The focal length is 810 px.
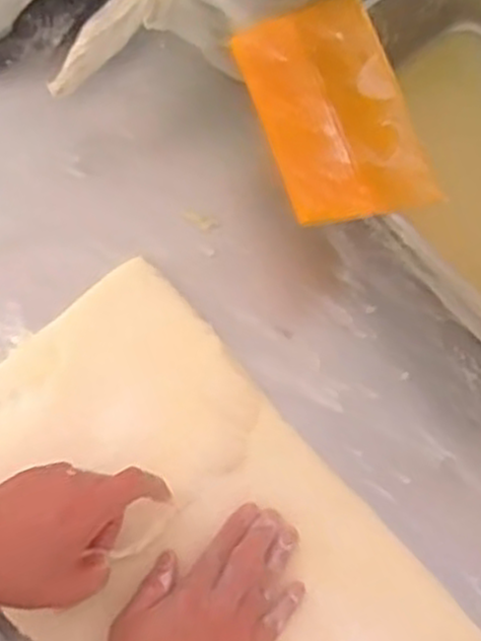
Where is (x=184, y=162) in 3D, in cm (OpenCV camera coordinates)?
(-5.0, -13.7, 74.7)

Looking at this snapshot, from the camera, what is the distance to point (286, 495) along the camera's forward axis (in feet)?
2.055

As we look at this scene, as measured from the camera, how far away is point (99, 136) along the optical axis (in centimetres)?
76.2

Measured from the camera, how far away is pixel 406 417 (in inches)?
26.15

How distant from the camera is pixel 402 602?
591 millimetres

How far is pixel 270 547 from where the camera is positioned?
59.3 cm

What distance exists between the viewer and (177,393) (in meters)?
0.636

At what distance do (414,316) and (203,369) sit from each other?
191 mm

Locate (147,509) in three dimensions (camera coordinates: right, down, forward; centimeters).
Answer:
(-7.1, 14.6, 60.8)

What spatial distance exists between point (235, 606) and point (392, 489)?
16.5cm

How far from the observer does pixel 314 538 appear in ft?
2.015

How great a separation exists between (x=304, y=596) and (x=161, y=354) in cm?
22.2

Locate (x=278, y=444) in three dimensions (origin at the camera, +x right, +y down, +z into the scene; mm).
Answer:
(30, 100, 635)

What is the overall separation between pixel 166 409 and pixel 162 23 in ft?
1.068

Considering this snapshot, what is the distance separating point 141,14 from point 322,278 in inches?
10.02

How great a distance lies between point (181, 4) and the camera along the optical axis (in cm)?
70.3

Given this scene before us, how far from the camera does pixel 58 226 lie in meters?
0.725

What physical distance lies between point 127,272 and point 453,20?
360 mm
